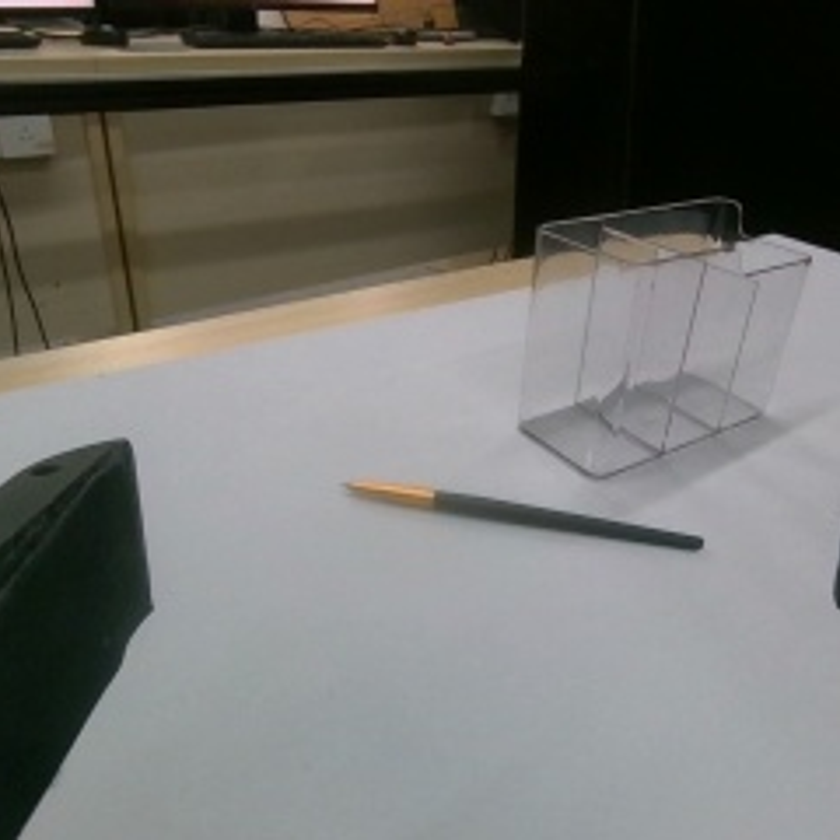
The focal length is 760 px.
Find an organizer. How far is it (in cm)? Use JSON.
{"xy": [663, 330], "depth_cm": 31.6}
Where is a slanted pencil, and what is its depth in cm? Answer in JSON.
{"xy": [523, 512], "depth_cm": 31.1}
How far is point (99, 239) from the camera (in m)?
1.434
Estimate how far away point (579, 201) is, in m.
1.534
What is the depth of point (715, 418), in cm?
37.1
